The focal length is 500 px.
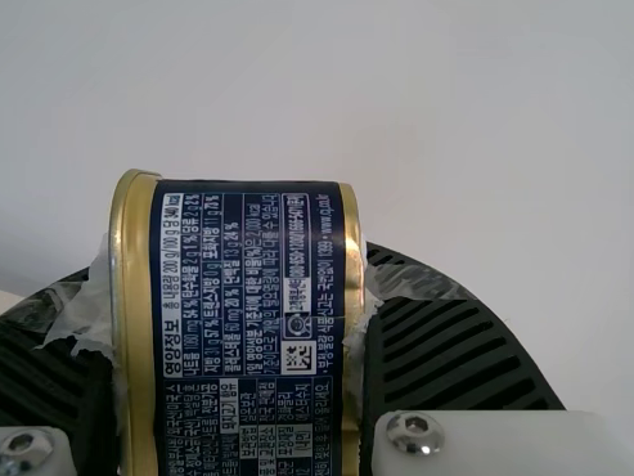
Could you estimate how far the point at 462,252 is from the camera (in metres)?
0.614

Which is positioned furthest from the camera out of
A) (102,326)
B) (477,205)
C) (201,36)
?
(477,205)

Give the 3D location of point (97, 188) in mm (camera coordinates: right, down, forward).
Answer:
(-227, -51, 506)

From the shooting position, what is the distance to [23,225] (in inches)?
19.72

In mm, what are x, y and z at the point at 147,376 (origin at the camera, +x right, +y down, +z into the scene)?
(-33, 27, 96)

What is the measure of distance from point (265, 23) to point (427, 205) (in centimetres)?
26.6

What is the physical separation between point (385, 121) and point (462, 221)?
0.155m

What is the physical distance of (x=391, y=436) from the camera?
6.7cm

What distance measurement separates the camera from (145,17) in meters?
0.437

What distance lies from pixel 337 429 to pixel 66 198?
1.587 feet

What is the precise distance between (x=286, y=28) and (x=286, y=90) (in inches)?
2.32

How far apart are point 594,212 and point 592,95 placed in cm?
13.5

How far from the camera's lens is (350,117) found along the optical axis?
20.91 inches

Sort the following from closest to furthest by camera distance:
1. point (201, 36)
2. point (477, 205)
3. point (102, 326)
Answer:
point (102, 326) → point (201, 36) → point (477, 205)

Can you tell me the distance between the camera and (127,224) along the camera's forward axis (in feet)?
0.314

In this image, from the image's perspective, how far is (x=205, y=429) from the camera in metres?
0.099

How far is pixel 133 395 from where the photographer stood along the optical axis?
96 mm

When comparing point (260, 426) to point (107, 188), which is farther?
point (107, 188)

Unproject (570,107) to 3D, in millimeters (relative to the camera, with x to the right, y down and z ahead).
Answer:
(272, -140, 550)

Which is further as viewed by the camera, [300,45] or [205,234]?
[300,45]

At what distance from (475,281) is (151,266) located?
1.951 ft

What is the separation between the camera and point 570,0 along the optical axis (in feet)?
1.637

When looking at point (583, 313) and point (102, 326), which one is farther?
point (583, 313)
